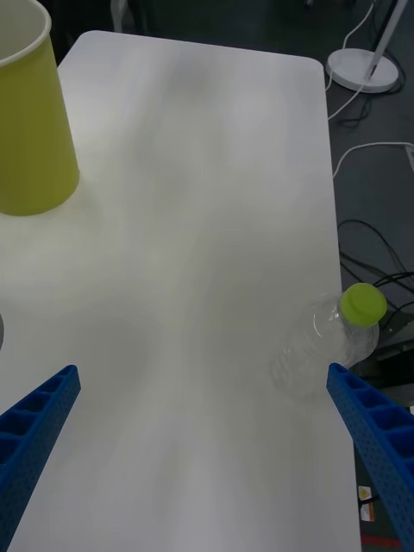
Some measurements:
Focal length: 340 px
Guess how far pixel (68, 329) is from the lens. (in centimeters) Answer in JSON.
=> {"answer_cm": 44.0}
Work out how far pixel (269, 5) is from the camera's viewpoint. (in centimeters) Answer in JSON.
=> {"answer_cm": 268.8}
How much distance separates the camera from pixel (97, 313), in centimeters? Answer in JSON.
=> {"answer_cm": 45.4}
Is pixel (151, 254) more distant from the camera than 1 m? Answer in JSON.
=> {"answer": false}
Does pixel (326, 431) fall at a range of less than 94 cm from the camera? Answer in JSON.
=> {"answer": true}
